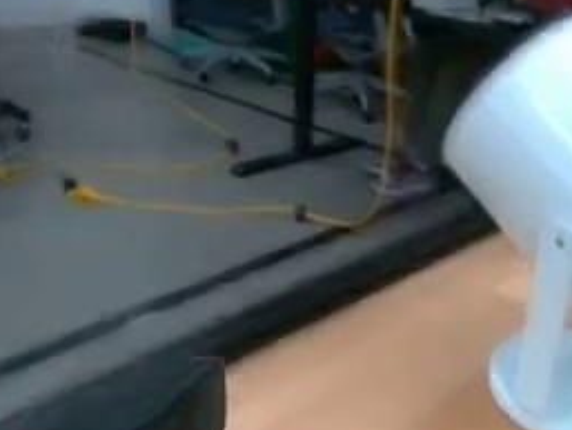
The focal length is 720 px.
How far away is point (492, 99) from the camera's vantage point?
32.5 centimetres

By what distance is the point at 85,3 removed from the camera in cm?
440.4

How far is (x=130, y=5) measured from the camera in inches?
176.86

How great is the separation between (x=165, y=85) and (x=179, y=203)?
144.3cm

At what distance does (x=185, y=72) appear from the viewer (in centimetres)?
419.8

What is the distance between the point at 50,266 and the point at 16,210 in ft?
1.446

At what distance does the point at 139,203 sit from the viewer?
2666mm

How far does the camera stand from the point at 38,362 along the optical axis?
188.0 cm

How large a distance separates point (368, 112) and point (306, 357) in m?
3.210

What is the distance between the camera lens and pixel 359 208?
2647 millimetres

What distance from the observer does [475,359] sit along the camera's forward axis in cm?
41.2

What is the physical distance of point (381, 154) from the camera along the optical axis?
3.218 m

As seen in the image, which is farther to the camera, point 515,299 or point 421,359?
point 515,299

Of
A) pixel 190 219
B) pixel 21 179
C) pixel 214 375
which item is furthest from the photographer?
pixel 21 179

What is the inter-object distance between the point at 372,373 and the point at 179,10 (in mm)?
4324

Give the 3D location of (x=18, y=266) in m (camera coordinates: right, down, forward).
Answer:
(-0.786, 0.158, 2.282)

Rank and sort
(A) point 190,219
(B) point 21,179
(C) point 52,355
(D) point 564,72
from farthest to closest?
(B) point 21,179, (A) point 190,219, (C) point 52,355, (D) point 564,72

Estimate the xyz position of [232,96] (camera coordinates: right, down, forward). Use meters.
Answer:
(-0.261, -0.611, 3.904)

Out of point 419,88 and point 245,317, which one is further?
point 419,88

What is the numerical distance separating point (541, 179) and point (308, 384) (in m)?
0.167

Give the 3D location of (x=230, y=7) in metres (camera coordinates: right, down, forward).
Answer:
(-0.285, -1.128, 4.119)

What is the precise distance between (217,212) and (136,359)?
2.228 meters
